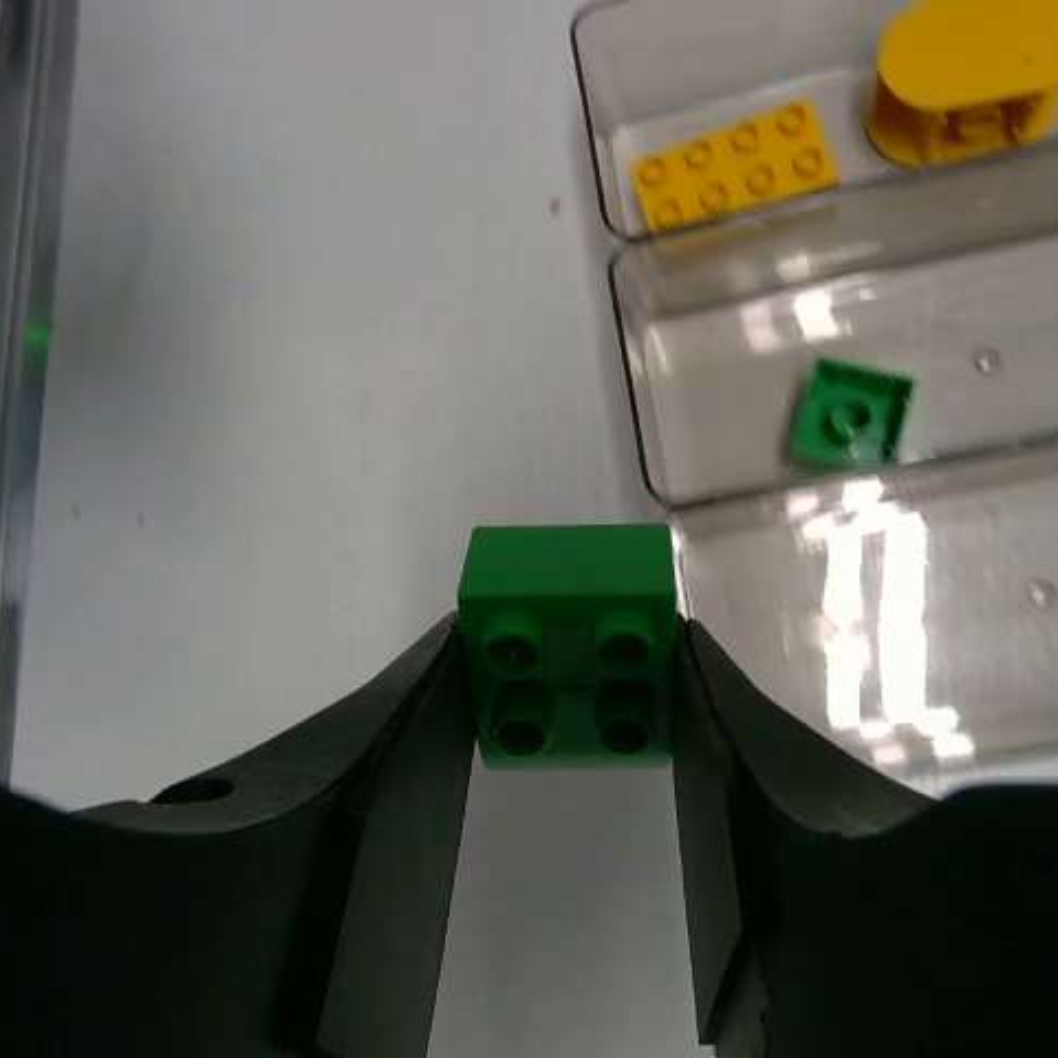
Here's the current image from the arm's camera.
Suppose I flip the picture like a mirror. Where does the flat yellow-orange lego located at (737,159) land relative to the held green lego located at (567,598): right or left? left
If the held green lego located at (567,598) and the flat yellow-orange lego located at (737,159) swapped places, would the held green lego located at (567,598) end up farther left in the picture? no
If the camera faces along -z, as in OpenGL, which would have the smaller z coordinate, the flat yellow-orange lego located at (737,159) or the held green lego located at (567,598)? the flat yellow-orange lego
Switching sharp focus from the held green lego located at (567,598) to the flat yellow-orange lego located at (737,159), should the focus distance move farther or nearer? farther
